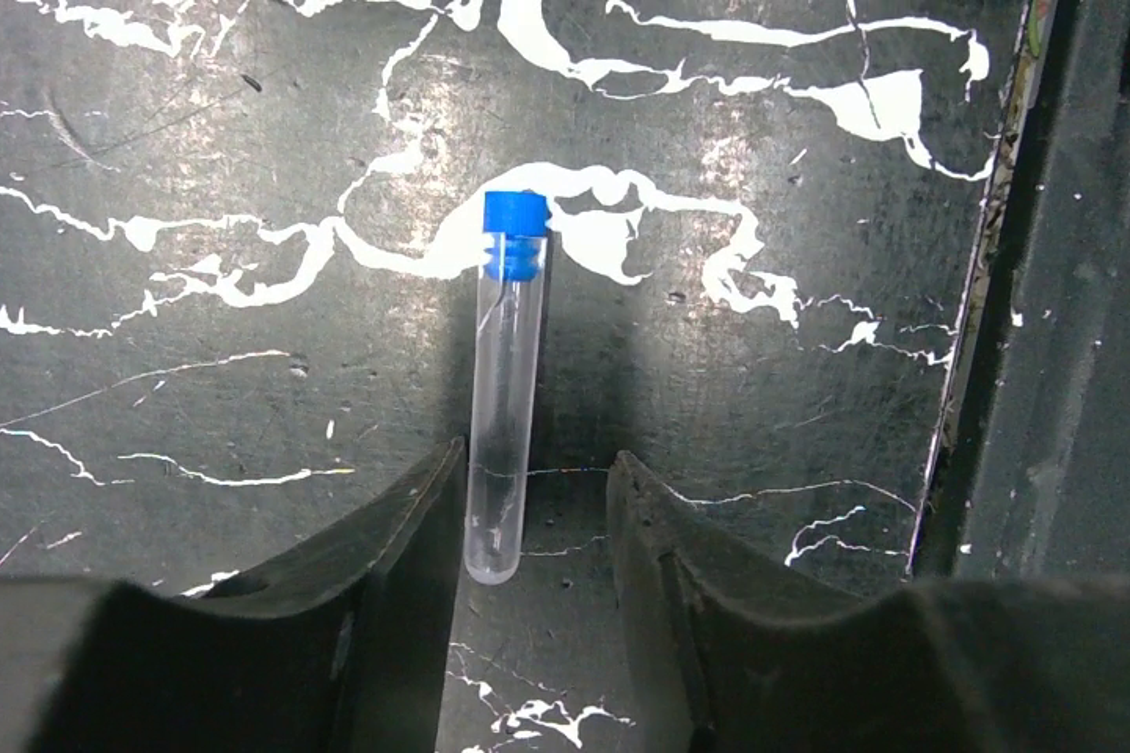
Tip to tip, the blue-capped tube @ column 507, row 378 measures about 9 cm.
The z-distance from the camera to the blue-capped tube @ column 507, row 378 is 14 cm.
